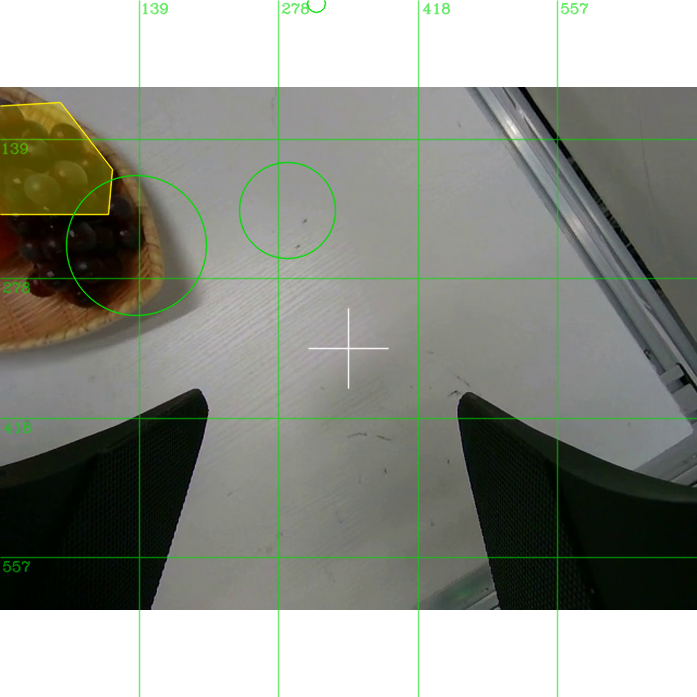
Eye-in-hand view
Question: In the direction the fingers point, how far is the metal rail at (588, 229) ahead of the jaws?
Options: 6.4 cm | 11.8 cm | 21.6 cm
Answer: 21.6 cm

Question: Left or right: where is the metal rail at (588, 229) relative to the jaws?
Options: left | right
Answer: right

